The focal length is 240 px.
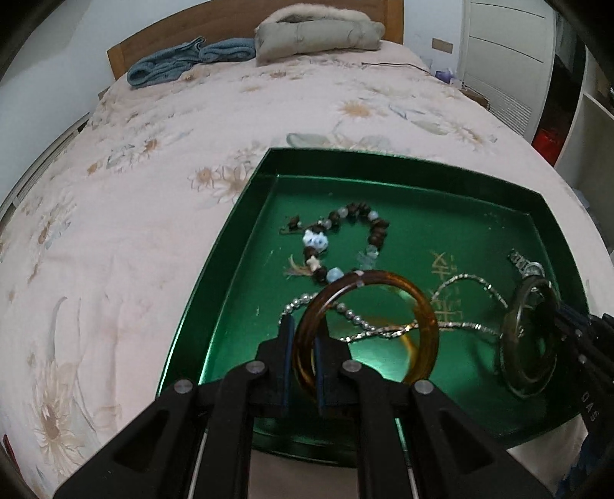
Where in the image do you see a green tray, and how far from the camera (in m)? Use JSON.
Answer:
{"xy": [245, 199], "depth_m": 0.168}

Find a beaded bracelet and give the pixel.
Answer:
(345, 238)

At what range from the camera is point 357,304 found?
140mm

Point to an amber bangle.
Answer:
[422,307]

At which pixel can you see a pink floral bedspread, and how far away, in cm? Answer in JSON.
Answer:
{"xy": [134, 230], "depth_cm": 19.4}

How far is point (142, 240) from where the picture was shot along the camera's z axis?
0.185 meters

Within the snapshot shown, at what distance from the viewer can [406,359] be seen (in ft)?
0.386

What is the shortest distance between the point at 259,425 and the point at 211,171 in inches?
9.59

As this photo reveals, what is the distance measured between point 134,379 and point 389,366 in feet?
0.541

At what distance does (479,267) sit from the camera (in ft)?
0.485

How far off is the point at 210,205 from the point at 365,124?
0.777ft

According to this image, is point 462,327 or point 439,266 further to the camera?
point 439,266

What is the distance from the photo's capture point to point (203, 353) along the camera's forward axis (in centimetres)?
12.5

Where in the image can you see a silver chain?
(464,277)

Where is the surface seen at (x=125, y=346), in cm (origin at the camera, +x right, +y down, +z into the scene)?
(-13.1, 6.4, 12.7)

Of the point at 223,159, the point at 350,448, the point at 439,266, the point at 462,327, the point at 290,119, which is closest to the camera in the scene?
the point at 350,448

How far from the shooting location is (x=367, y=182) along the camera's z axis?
0.208 meters

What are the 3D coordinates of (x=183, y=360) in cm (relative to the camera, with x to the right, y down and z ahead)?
(-6.5, 5.5, 10.7)

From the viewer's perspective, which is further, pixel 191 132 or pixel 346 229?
pixel 191 132

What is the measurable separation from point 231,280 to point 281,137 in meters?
0.202

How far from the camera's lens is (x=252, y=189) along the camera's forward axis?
177mm

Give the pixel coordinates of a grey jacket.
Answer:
(318, 30)

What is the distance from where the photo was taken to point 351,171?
0.205 m
